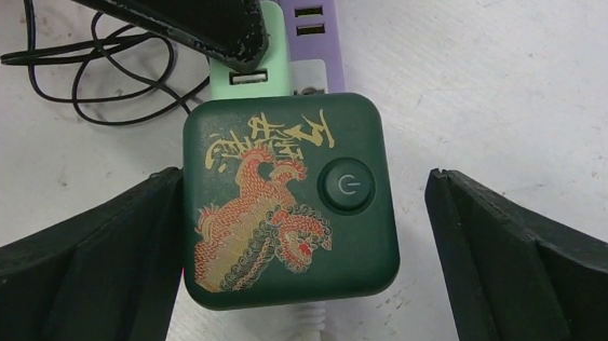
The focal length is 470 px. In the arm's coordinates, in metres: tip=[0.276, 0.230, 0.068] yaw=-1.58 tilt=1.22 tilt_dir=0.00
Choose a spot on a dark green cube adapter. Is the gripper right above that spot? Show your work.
Dark green cube adapter: pixel (287, 182)
Where the gripper would land: (311, 177)
Offset right in the image: about -0.005 m
Offset up in the image: about -0.007 m
Image right, in the arm's axes = (cos(yaw), sin(yaw)) = (cos(-1.58), sin(-1.58)) = (-0.009, -1.000)
Image up, in the arm's axes = (-sin(yaw), cos(yaw)) = (1.000, -0.009)
Move = offset right * image right + offset up * image up = -0.005 * (-0.009, -1.000) + (-0.007) * (1.000, -0.009) = (-0.007, 0.005) m
Goal = tip + move = (0.276, 0.230) + (-0.007, 0.005) = (0.269, 0.235) m
Length of the move = sqrt((-0.007)^2 + 0.005^2) = 0.009 m
Lined up (within 0.02 m)? 0.009 < 0.02, so yes
